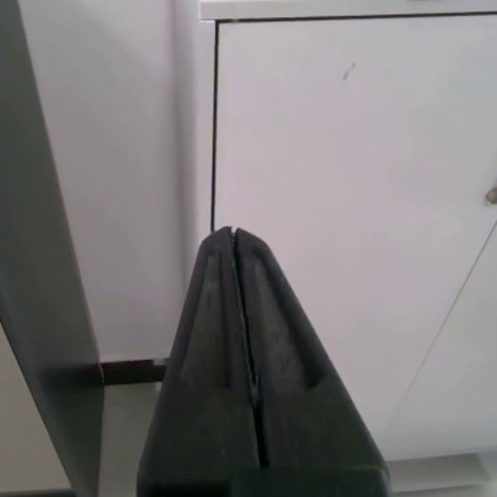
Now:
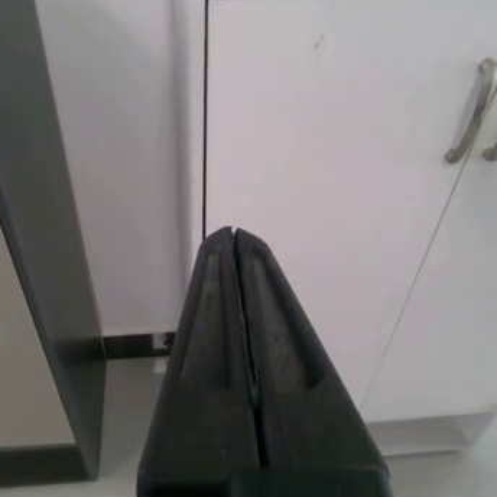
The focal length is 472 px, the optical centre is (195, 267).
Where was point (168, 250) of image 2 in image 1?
[170, 274]
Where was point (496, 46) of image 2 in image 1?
out of view
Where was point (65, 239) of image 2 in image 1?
[58, 269]
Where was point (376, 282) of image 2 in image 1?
[401, 326]
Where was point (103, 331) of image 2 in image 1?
[101, 357]
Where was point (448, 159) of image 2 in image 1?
[490, 199]
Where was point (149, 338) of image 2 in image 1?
[151, 363]
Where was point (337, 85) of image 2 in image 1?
[368, 119]
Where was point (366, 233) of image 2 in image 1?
[393, 276]
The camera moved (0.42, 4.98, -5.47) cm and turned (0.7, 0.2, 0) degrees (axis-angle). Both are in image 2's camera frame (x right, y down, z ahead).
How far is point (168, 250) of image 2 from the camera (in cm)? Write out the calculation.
In image 1: (170, 274)
Lens distortion: small
With the camera's turn undone = (170, 274) rotated by (-0.7, -0.2, 0) degrees = (168, 280)
Disparity in y = 280 - 250 = 30 px
Pixels from centre = 280 - 267 = 13 px
Depth = (focal length × move down - pixels from centre × move ahead) / disparity = (472 × 4.98 - 13 × (-5.47)) / 30 = (2350.56 - (-71.11)) / 30 = 2421.67 / 30 = 80.7 cm
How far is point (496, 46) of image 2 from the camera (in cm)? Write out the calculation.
In image 1: out of view, so can't triangulate
Estimated depth ≈ 38.2 cm
